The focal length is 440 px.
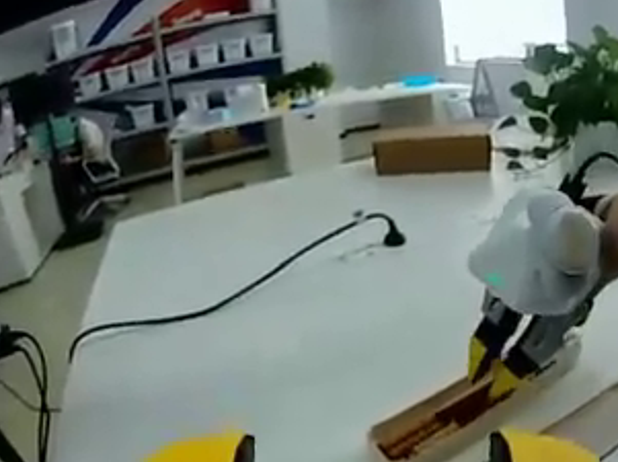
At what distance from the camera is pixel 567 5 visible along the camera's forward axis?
95.40 inches

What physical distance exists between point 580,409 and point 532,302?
18.6 cm

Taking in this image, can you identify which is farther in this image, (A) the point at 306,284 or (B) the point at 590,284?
(A) the point at 306,284

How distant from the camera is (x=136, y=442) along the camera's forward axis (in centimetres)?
39.0

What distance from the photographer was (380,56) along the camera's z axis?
563.6 centimetres

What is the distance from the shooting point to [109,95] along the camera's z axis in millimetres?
5113

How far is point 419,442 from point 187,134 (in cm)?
317.6

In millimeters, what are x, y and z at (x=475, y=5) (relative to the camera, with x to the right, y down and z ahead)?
(1524, -2219, 3581)

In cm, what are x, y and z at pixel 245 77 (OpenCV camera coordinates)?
(-86.6, -195.4, 530.7)

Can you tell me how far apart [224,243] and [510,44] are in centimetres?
351.3

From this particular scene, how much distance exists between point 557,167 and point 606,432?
2.828ft

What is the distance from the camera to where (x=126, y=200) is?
4.666 metres

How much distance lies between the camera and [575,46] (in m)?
0.887

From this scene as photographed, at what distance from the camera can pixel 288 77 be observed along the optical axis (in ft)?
11.403

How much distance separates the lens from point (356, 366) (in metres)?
0.451

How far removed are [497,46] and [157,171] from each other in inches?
166.60

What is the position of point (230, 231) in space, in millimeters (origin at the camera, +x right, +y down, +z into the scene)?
(-167, 0, 916)

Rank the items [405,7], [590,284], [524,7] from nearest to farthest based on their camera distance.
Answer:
[590,284]
[524,7]
[405,7]

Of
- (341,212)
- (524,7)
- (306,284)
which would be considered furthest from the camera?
(524,7)

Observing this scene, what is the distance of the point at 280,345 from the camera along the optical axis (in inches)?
20.16

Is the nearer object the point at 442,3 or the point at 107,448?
the point at 107,448

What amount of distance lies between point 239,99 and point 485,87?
7.512ft

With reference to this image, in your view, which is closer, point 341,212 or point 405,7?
point 341,212
